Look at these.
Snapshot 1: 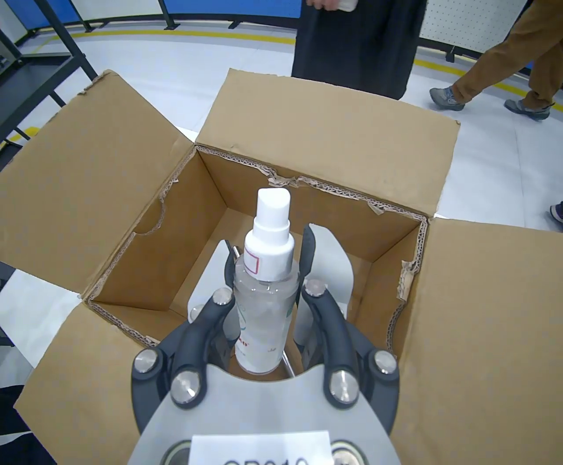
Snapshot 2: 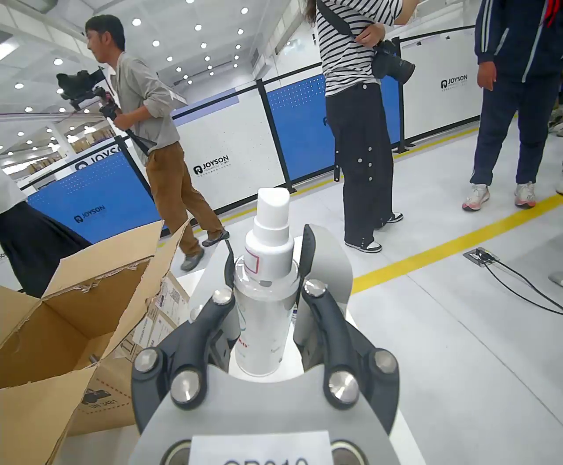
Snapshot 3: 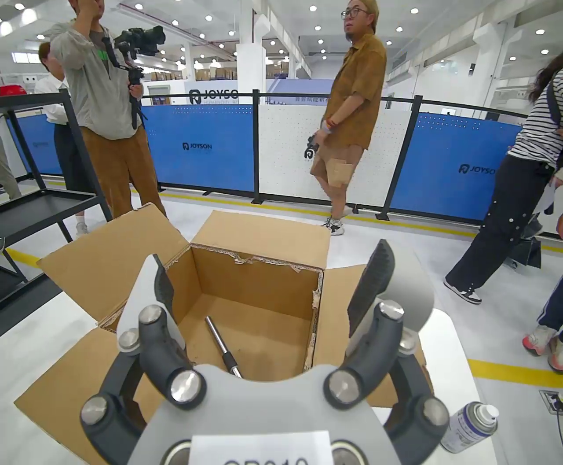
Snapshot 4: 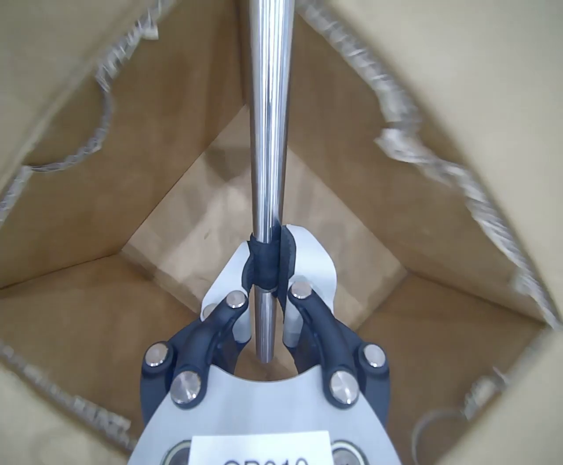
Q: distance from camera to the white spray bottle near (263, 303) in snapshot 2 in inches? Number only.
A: 4.1
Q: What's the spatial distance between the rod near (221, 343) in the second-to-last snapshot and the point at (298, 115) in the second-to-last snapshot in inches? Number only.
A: 90.0
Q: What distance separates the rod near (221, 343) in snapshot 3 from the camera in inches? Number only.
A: 16.2
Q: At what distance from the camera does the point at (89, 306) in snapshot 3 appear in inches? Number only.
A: 11.5
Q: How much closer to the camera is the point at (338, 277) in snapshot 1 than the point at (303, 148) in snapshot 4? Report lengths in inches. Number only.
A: 5.2
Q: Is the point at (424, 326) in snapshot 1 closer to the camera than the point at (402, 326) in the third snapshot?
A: No.
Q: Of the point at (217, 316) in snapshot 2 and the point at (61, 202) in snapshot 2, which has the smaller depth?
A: point at (217, 316) in snapshot 2
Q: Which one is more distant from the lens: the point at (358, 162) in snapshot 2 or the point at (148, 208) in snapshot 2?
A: point at (148, 208) in snapshot 2
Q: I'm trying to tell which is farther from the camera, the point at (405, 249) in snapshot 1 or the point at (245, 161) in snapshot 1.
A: point at (245, 161) in snapshot 1
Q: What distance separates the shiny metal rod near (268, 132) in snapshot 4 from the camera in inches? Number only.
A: 3.5
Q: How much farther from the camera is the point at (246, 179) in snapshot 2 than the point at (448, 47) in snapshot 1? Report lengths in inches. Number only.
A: 40.3
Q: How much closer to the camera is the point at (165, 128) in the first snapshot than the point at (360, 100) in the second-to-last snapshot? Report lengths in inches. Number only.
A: 41.9
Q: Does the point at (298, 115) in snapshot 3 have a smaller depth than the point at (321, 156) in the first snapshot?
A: No.
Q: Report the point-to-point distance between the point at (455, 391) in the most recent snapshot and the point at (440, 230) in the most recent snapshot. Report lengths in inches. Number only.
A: 4.9
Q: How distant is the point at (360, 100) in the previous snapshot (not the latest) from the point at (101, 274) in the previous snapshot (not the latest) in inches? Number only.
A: 62.5
